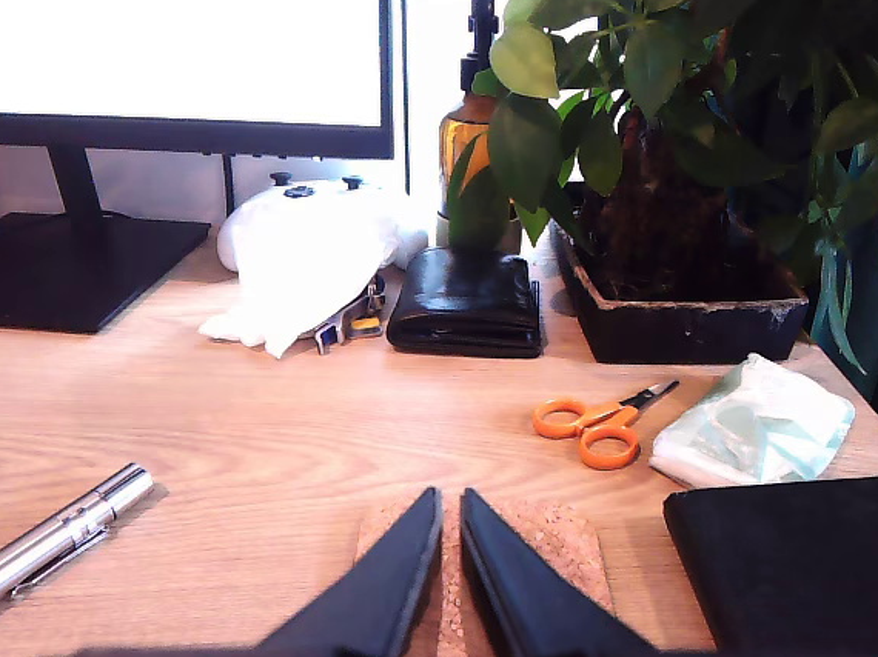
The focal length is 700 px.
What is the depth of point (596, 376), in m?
0.401
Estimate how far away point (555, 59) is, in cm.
36.5
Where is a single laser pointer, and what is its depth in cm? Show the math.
Pixel: (42, 548)
Opposite edges: (26, 533), (52, 571)
Span in the image = √((52 - 26)² + (571 - 533)²) = 46 px
Real span ≈ 1.8 cm
Distance from the camera = focal length × real span / span in the image = 700 × 1.8 / 46 = 27.4 cm
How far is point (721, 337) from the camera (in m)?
0.405
